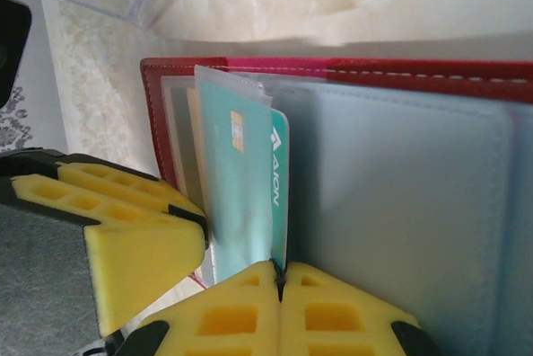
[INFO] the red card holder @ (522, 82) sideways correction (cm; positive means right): 3.4
